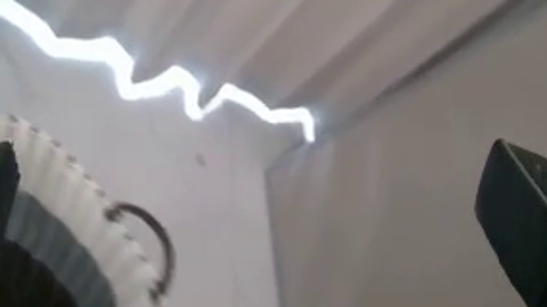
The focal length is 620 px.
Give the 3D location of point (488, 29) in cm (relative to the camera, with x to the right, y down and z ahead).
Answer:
(50.7, -29.4, 155.1)

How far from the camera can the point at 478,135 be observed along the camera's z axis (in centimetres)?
130.4

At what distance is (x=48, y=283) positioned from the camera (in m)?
1.066

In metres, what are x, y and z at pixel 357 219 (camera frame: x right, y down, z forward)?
(0.193, 0.155, 1.469)

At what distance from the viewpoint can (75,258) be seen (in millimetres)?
998

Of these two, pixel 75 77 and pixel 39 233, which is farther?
pixel 75 77

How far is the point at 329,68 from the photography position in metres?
1.665

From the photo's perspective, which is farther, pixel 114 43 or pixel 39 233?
pixel 114 43

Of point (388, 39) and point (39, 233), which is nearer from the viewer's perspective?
point (39, 233)

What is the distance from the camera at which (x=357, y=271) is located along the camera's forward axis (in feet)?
4.665

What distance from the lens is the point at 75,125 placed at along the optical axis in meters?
1.444

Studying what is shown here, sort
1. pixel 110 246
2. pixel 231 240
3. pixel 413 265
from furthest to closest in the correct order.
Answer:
pixel 231 240 → pixel 413 265 → pixel 110 246

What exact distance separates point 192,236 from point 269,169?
0.352 m

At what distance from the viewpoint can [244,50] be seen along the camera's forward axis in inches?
61.09

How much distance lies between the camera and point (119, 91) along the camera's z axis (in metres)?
1.569

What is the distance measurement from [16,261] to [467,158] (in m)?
0.901

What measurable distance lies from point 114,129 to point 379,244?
68.6 centimetres

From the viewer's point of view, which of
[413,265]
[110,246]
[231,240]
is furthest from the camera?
[231,240]

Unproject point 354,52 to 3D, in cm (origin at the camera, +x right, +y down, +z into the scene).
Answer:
(19.9, -25.3, 161.0)

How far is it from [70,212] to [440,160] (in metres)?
0.787

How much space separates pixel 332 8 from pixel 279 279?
26.78 inches

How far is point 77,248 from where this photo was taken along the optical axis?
982 millimetres

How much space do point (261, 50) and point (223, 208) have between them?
1.354 ft
